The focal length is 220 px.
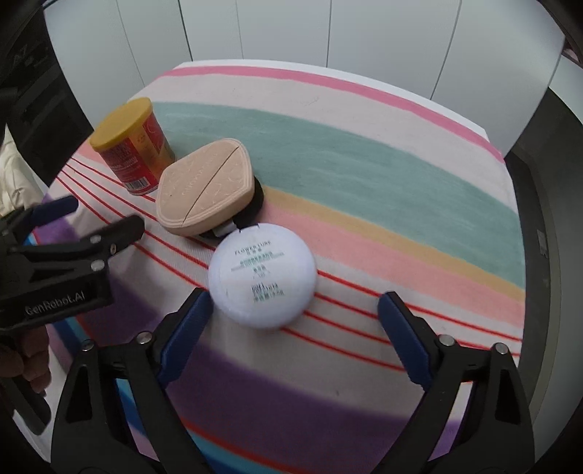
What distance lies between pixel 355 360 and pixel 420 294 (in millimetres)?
55

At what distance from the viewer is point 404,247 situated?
0.131 metres

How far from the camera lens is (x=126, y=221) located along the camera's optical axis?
113mm

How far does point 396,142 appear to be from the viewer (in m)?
0.177

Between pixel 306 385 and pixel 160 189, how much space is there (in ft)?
0.454

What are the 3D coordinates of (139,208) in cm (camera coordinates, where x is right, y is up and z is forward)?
(-12.2, 1.8, 14.8)

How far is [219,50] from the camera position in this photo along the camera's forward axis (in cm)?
90.0

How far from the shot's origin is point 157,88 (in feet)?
0.843

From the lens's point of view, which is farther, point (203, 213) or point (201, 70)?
point (201, 70)

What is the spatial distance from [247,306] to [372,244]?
0.269 feet

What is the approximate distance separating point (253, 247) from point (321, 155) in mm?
95

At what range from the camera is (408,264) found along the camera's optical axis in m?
0.125

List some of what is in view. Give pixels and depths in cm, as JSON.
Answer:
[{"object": "white round jar", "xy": [261, 276], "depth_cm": 10.7}, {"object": "beige compact", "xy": [205, 187], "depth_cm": 11.4}, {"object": "striped tabletop", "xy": [383, 175], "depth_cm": 15.8}]

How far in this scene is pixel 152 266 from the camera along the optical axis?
126 mm

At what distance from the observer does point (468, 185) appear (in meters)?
0.156

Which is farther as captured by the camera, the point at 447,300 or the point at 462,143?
the point at 462,143

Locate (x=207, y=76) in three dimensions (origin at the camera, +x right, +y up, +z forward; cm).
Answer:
(-12.5, 22.6, 25.5)

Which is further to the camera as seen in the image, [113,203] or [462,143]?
[462,143]
